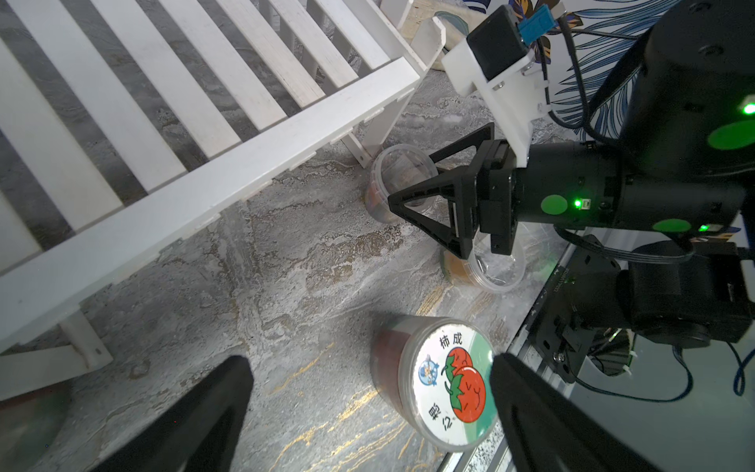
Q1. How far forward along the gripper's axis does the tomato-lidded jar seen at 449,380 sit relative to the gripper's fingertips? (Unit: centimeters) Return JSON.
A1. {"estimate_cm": 6.2}

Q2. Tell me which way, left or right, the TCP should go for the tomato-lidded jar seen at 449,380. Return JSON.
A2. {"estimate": "right"}

